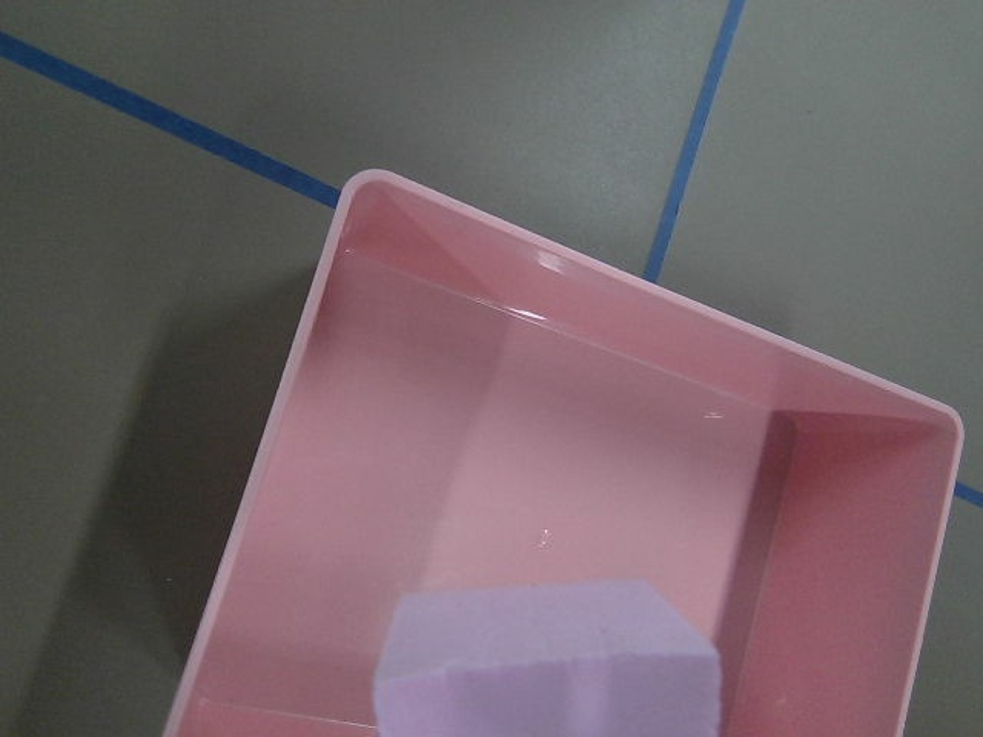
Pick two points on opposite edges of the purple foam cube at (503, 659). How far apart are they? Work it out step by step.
Actual span ≈ 6.4 cm
Edges: (381, 659), (718, 659)
Apparent span = 718 − 381 = 337 px
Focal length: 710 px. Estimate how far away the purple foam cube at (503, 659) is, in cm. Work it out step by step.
Depth = focal length × actual span ÷ apparent span = 710 × 6.4 ÷ 337 = 13.5 cm
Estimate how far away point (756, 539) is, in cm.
43.3
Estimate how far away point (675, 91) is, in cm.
42.4
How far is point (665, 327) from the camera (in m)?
0.341
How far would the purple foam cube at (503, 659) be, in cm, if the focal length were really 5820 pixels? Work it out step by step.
Depth = focal length × actual span ÷ apparent span = 5820 × 6.4 ÷ 337 = 110.5 cm
